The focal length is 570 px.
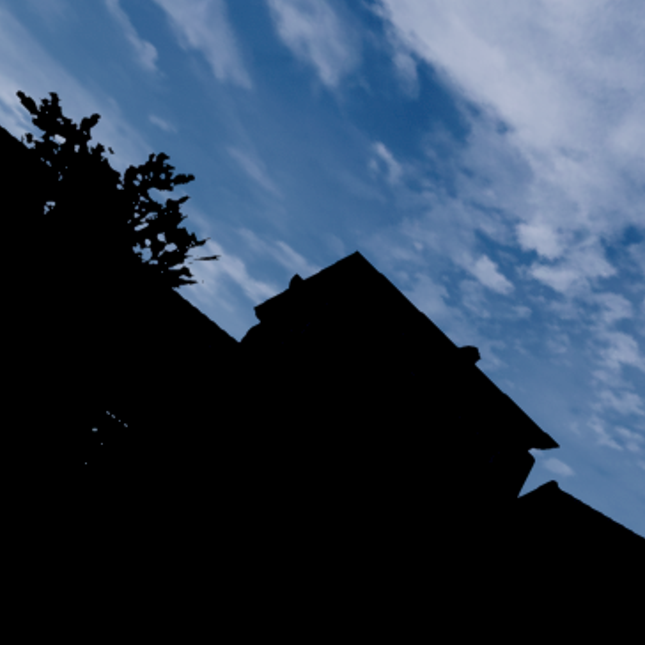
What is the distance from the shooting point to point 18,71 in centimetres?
8109

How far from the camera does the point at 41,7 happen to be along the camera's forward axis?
3175 inches

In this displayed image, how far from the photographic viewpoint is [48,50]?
8185 cm

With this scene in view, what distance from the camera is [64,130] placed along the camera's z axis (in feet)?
33.2

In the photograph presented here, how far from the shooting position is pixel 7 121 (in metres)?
81.2

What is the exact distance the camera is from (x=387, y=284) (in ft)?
66.8

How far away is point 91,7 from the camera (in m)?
82.6

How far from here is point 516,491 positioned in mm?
21923
